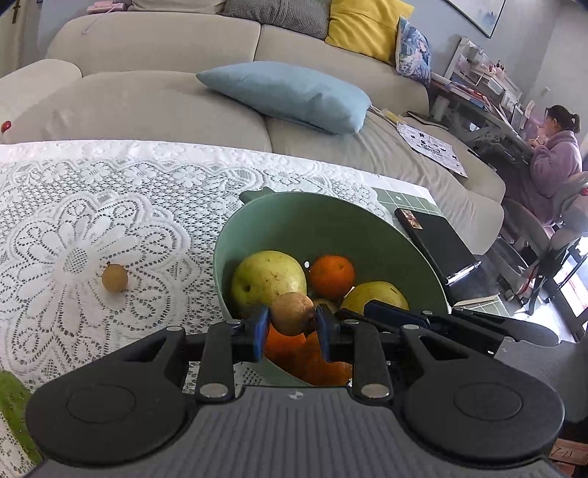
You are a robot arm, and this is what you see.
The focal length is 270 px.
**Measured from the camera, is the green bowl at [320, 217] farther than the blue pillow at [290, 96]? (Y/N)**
N

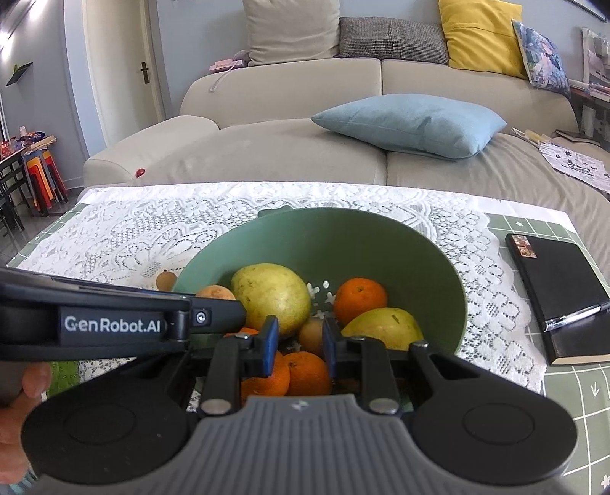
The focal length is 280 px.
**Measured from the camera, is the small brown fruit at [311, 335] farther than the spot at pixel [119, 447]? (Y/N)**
Y

